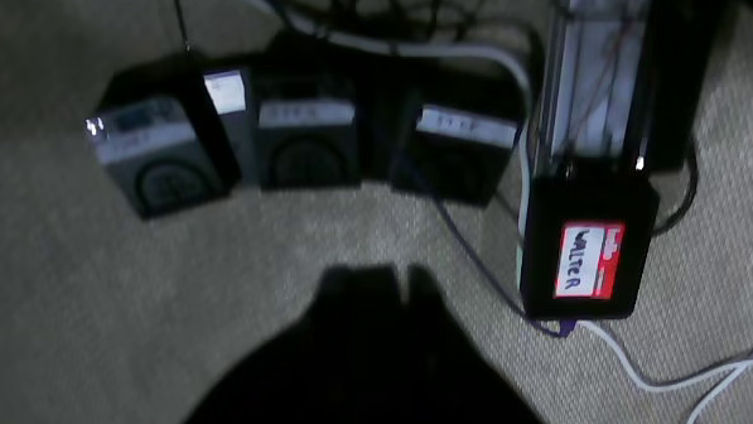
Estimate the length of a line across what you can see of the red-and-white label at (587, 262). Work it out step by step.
Real span ≈ 6.7 cm
Edges: (582, 296), (595, 220)
Span in the image = sqrt((595 - 582)^2 + (296 - 220)^2) = 77 px
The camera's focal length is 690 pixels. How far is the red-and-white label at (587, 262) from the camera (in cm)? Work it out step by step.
Depth = focal length * real span / span in the image = 690 * 6.7 / 77 = 60.0 cm
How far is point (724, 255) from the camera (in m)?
0.68
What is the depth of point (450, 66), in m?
0.57
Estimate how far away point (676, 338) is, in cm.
74.0
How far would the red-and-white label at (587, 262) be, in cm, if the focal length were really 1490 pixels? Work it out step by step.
Depth = focal length * real span / span in the image = 1490 * 6.7 / 77 = 129.6 cm
